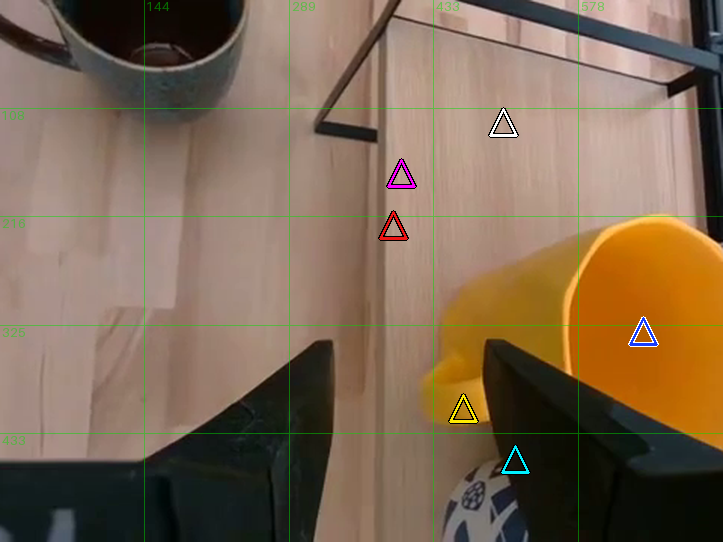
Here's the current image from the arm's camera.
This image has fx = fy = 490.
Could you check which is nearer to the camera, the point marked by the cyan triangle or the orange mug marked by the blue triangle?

the point marked by the cyan triangle

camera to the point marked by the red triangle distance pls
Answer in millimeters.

roughly 239 millimetres

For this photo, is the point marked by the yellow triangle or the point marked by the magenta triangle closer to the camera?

the point marked by the yellow triangle

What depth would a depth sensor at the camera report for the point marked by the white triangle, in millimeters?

roughly 268 millimetres

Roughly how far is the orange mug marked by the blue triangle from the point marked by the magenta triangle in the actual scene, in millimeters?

roughly 130 millimetres

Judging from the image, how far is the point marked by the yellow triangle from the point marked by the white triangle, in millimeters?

roughly 174 millimetres

